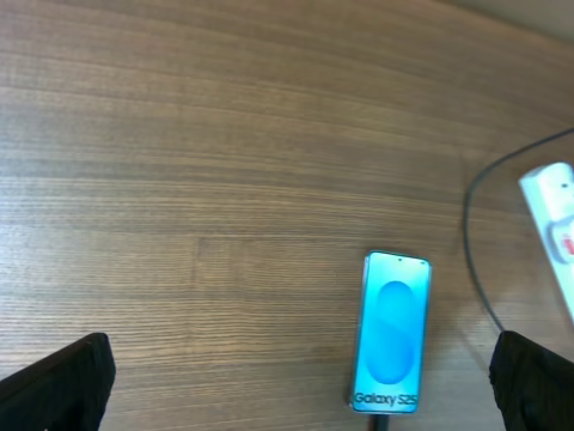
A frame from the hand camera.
left or right to line up w/ the phone at pixel (x=384, y=393)? Answer in a sentence.
To line up with the phone at pixel (x=384, y=393), the gripper must shift right.
What's the camera depth reading for the phone at pixel (x=384, y=393) in mm? Answer in a sentence.
The phone at pixel (x=384, y=393) appears at a camera distance of 356 mm.
Sideways adjustment for the socket at pixel (x=549, y=184) in mm? Answer in a sentence.
Measured left/right from the fingertips, the socket at pixel (x=549, y=184) sits 276 mm to the right.
In gripper-forward terms, how far away is the socket at pixel (x=549, y=184) from the tips in mm? Answer in a sentence.
The approach-axis offset between the TCP and the socket at pixel (x=549, y=184) is 335 mm.
